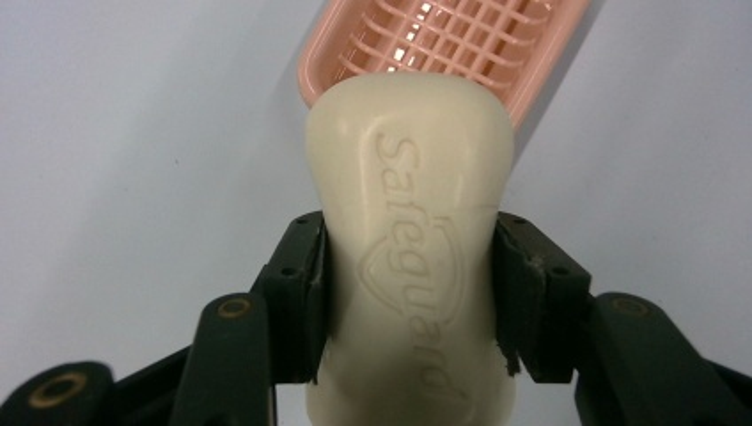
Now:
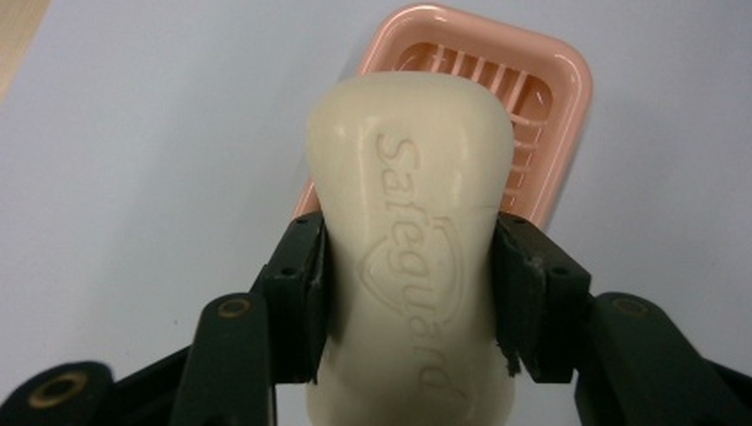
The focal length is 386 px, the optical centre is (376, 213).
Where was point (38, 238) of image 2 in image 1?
[31, 72]
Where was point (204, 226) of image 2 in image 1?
[209, 71]
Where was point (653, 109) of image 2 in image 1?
out of view
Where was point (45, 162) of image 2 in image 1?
out of view
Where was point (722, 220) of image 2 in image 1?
[719, 100]
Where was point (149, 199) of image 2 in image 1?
[154, 41]
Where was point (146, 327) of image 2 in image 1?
[142, 167]
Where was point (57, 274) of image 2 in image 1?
[51, 110]
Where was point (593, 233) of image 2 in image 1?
[595, 103]
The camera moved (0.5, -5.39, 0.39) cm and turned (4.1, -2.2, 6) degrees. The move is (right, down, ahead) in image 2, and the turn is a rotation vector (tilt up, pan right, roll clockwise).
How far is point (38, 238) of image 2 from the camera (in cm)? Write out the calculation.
Same point in image 1: (31, 72)
Lens distortion: small
Corrected for the turn = (31, 72) rotated by (-4.1, 2.2, -6) degrees = (52, 140)
Parallax in y = 140 - 238 = -98 px
Pixels from centre = 140 - 213 = -73 px
Depth = (focal length · move down - pixels from centre · move ahead) / parallax = (386 · (-5.39) - (-73) · 0.39) / (-98) = (-2080.54 - (-28.47)) / (-98) = -2052.07 / (-98) = 20.9 cm
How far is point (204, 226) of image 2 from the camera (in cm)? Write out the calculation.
Same point in image 1: (209, 71)
Lens distortion: small
Corrected for the turn = (209, 71) rotated by (-4.1, 2.2, -6) degrees = (218, 120)
Parallax in y = 120 - 226 = -106 px
Pixels from centre = 120 - 213 = -93 px
Depth = (focal length · move down - pixels from centre · move ahead) / parallax = (386 · (-5.39) - (-93) · 0.39) / (-106) = (-2080.54 - (-36.27)) / (-106) = -2044.27 / (-106) = 19.3 cm
